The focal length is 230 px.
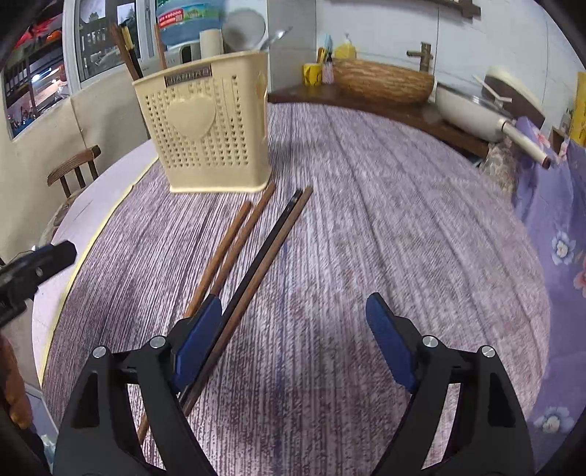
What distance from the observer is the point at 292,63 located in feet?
2.482

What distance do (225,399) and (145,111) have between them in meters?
0.269

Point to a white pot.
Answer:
(472, 109)

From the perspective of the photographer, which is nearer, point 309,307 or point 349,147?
point 309,307

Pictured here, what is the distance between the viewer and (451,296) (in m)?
0.151

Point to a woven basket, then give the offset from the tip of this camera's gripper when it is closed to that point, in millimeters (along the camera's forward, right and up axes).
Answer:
(383, 82), offset (389, 265, 494)

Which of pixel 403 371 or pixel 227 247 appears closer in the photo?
pixel 403 371

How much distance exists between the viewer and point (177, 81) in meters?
0.153

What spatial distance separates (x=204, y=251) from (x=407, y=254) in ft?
0.599

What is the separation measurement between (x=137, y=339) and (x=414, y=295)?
221 mm

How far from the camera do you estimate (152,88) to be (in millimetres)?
155

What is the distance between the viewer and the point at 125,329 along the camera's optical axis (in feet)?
0.440

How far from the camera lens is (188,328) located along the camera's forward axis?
77 mm

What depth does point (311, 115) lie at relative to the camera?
460 mm

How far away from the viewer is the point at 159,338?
6.8cm

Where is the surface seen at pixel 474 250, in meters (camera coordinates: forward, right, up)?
(0.183, 0.191, -0.015)

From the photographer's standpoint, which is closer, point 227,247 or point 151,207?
point 227,247

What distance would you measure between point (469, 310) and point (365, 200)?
0.157 meters

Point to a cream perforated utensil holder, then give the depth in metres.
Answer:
(208,132), 0.197 metres

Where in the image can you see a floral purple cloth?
[552,204]

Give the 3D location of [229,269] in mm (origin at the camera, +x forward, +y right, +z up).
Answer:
(177, -52, -27)
